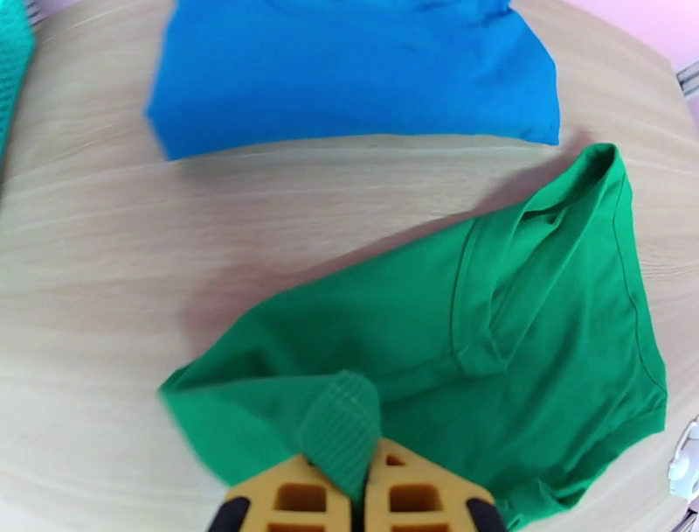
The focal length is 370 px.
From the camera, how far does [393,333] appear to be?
0.634ft

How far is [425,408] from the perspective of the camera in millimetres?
199

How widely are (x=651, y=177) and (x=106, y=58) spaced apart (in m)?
0.49

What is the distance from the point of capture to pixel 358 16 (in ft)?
0.59

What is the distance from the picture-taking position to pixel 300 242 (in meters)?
0.20

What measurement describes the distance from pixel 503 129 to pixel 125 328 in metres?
0.26

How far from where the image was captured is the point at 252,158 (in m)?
0.20

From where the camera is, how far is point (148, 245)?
188 millimetres

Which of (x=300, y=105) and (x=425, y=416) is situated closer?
(x=300, y=105)

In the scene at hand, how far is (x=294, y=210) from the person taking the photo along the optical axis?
202 millimetres

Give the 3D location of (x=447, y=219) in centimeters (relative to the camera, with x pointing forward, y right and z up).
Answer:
(21.5, 5.6, 3.2)

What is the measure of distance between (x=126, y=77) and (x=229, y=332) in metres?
0.20

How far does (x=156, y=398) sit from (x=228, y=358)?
64mm

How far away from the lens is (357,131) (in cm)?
19.2

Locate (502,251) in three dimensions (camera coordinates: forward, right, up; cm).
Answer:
(19.7, 8.5, 1.2)

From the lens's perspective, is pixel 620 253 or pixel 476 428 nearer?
pixel 476 428

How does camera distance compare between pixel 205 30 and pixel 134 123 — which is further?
pixel 134 123

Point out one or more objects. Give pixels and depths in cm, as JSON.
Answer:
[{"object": "green garment", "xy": [489, 350], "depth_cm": 19.2}]
